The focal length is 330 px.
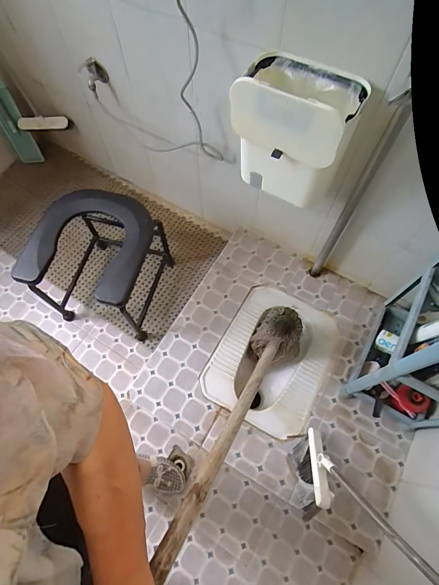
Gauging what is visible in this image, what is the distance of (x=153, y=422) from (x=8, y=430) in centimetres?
109.6

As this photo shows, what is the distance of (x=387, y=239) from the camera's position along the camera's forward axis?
3.452 feet

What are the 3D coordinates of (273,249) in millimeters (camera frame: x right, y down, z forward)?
(226, -181, 1385)

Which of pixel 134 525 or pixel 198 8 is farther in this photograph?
pixel 198 8

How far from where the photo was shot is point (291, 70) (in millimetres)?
783

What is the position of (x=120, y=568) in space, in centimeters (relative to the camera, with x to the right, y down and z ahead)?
(-9.8, 27.4, 32.7)

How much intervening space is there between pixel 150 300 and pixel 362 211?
2.783 feet

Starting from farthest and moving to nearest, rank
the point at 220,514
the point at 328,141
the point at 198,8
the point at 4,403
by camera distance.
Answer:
the point at 220,514, the point at 198,8, the point at 328,141, the point at 4,403

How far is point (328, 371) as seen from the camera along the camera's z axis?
1.171 metres

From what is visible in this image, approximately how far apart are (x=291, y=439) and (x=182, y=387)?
39.1cm

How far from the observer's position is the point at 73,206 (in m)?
1.054

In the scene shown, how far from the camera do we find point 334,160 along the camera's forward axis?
0.725 metres

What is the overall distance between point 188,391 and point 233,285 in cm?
43.7

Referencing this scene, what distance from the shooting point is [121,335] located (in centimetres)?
130.5

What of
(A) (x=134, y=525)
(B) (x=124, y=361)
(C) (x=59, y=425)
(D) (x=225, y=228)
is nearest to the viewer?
(C) (x=59, y=425)

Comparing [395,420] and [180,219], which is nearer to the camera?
[395,420]

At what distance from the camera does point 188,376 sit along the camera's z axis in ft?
3.714

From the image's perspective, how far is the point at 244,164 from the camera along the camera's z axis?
35.70 inches

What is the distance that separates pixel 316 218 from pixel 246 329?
468mm

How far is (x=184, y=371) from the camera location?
1.137m

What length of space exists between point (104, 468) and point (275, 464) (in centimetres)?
84.6

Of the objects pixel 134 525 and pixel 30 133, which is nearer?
pixel 134 525

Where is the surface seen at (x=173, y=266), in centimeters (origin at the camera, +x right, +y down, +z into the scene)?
(-20.1, -11.3, 142.6)
